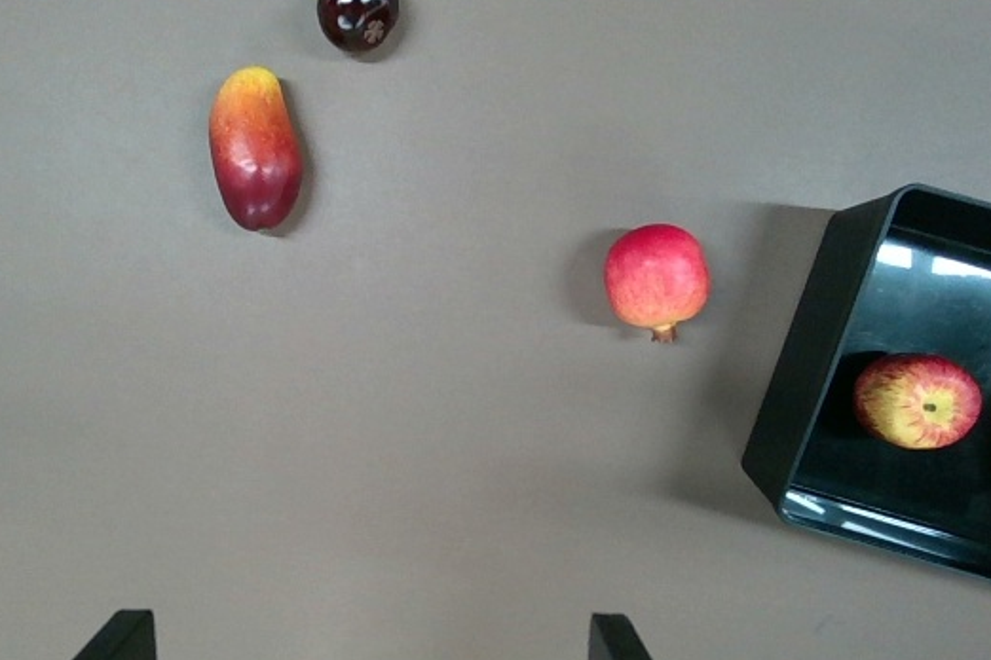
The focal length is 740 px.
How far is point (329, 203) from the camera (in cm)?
59.7
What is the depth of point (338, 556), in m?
0.643
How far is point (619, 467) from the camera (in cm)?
61.4
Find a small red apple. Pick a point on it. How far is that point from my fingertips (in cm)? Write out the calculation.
Where the fingertips would meet: pixel (371, 652), depth ~ 16.4 cm
Small red apple: pixel (916, 399), depth ~ 52.5 cm
Ahead = object depth - fingertip depth = 52.5 - 16.4 = 36.1 cm
Right of the fingertips ~ 36.9 cm
Down from the fingertips ~ -4.4 cm
Straight-line distance = sqrt(ahead**2 + right**2 + down**2) = sqrt(36.1**2 + 36.9**2 + (-4.4)**2) = 51.8 cm
